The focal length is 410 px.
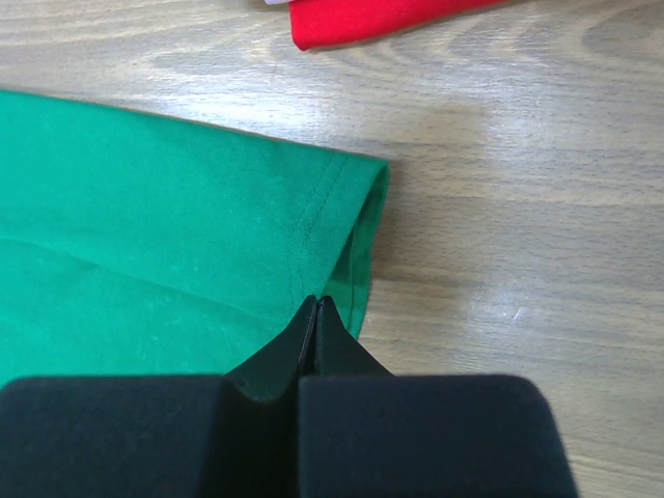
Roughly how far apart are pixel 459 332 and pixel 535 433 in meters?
0.154

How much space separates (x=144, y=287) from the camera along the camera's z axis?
0.221 meters

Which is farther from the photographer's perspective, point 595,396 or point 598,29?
point 595,396

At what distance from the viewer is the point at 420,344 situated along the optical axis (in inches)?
7.23

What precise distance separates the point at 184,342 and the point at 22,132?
0.138 meters

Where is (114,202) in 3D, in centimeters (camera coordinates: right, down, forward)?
(-11.3, -2.5, 20.7)

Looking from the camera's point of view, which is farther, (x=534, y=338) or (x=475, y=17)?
(x=534, y=338)

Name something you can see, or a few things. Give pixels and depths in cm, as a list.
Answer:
- hem (317,213): 17.7 cm

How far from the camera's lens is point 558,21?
14.1cm

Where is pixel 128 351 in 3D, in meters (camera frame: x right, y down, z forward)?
(-0.118, 0.057, 0.231)

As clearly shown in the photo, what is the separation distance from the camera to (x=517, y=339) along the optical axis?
0.172 metres

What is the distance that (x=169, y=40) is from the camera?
0.589 ft

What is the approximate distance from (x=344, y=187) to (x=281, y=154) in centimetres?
3.2

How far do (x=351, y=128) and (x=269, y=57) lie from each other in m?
0.046

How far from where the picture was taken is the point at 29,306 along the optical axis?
24.1 centimetres

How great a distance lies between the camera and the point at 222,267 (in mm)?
201

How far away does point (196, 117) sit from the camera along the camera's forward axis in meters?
0.185

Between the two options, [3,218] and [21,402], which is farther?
[3,218]
